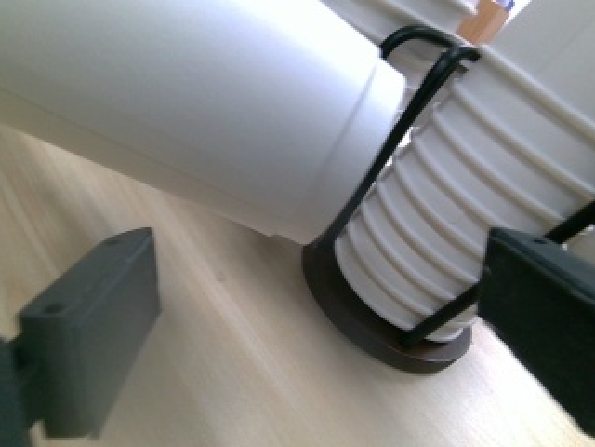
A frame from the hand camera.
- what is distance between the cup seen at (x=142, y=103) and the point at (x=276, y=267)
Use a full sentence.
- The straight-line distance between the cup seen at (x=142, y=103) and the point at (x=276, y=267) is 13.6 cm.
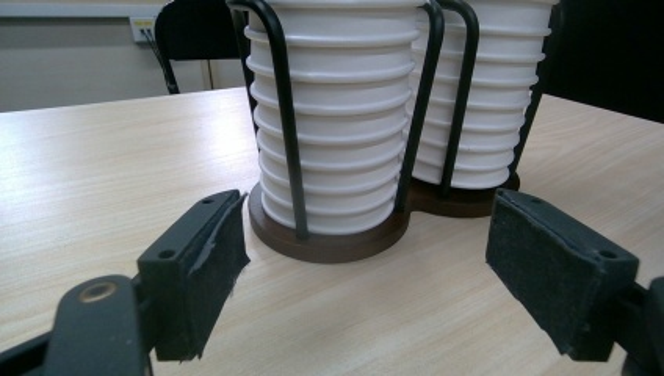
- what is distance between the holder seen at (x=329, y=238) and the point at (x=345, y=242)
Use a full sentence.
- The straight-line distance between the holder seen at (x=329, y=238) and the point at (x=345, y=242) is 0.9 cm.
